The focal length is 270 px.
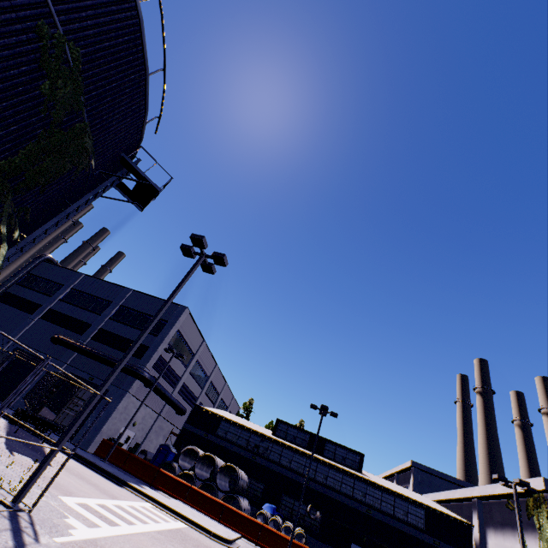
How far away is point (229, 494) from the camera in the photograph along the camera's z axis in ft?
72.5

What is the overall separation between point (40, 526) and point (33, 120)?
1059 centimetres

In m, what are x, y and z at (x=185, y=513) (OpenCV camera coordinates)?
(-5.51, 14.89, 17.05)

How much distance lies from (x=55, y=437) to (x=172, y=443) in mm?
18655

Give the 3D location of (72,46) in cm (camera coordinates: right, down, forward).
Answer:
(-535, -603, 727)

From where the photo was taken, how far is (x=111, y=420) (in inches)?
961

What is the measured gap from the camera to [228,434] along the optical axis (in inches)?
1236

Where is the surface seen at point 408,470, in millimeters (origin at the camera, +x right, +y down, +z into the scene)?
(23292, 34156, 47625)

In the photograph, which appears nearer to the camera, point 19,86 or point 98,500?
point 19,86

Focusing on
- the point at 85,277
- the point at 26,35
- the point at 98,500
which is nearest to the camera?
the point at 26,35

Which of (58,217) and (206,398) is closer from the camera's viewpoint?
(58,217)

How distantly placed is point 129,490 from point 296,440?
21.2 meters

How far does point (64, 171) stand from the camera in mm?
9008

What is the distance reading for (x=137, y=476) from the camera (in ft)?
71.4

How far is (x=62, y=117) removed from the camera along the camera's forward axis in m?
7.82

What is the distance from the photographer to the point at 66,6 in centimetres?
684

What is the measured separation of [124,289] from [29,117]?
2982 cm

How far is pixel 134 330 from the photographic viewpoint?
3003 cm

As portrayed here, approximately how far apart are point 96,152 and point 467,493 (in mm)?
40948

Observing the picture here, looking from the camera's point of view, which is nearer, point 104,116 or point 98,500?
point 104,116

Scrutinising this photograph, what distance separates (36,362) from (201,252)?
28.4 m

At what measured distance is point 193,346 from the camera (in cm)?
3531

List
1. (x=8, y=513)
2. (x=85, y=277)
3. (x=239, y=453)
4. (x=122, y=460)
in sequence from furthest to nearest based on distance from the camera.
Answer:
1. (x=85, y=277)
2. (x=239, y=453)
3. (x=122, y=460)
4. (x=8, y=513)
